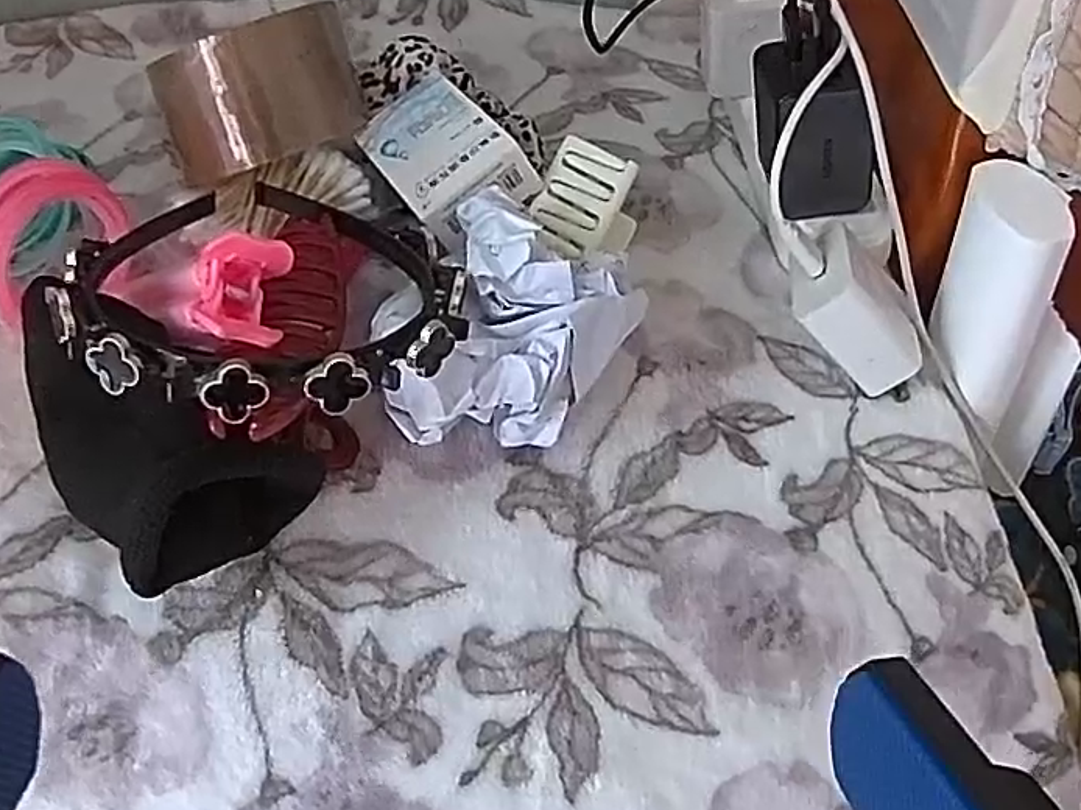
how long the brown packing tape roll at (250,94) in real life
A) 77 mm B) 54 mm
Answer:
A) 77 mm
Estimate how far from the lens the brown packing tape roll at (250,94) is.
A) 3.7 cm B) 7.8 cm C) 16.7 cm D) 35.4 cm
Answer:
D) 35.4 cm
